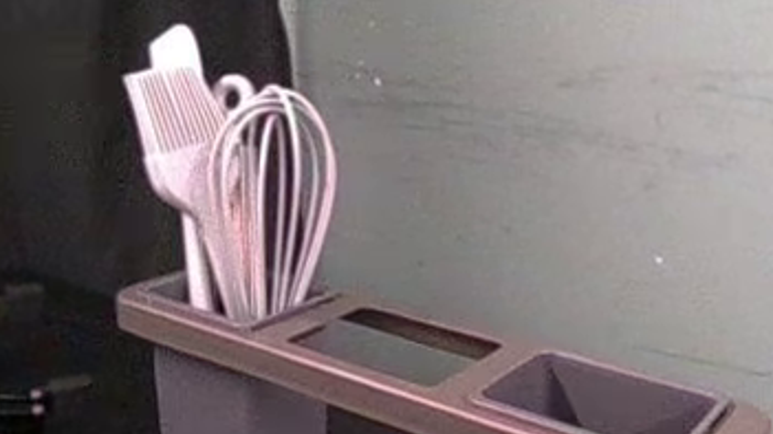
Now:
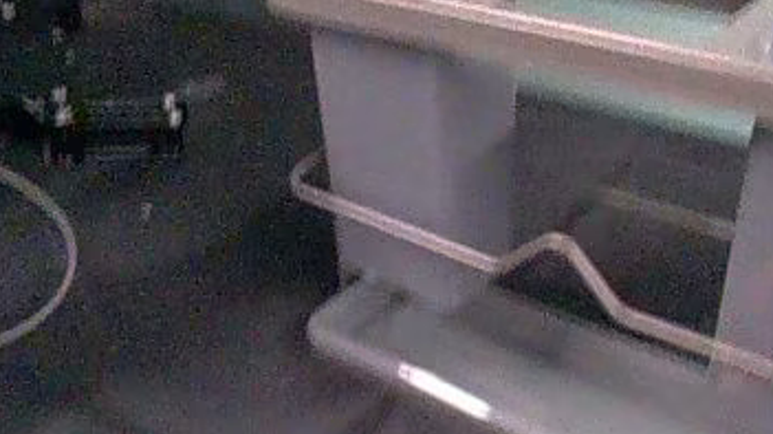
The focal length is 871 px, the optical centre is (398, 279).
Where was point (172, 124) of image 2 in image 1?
[34, 415]
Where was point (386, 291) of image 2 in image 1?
out of view
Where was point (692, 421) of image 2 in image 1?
out of view
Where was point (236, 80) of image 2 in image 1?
[126, 368]
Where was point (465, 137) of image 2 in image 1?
out of view
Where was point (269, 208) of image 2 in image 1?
out of view
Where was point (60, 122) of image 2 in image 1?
out of view
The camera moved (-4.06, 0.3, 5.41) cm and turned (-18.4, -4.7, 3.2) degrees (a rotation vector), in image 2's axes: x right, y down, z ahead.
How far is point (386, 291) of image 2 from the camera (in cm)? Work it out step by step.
In image 1: out of view, so can't triangulate
Depth by eye ≈ 37.6 cm
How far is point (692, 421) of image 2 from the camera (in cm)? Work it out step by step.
In image 1: out of view, so can't triangulate
Depth by eye ≈ 31.4 cm
